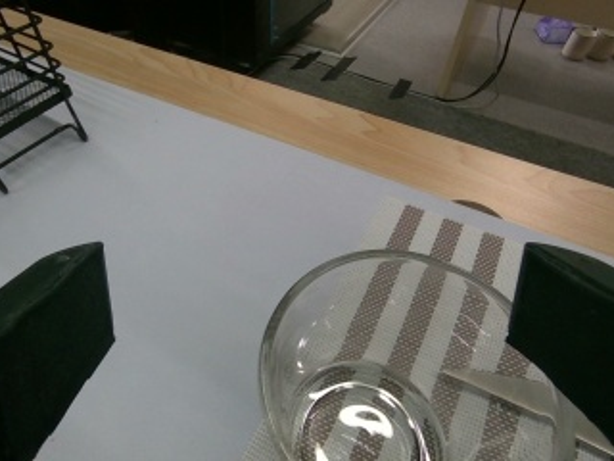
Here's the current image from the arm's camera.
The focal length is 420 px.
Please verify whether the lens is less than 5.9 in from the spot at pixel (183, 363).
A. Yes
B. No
B
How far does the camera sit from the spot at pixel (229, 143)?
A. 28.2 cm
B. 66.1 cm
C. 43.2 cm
A
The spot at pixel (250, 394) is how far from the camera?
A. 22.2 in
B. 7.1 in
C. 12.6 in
B
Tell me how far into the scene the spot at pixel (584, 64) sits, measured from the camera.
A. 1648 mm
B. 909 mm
A
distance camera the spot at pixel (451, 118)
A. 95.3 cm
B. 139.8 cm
B
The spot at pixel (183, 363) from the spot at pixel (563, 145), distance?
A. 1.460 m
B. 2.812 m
A
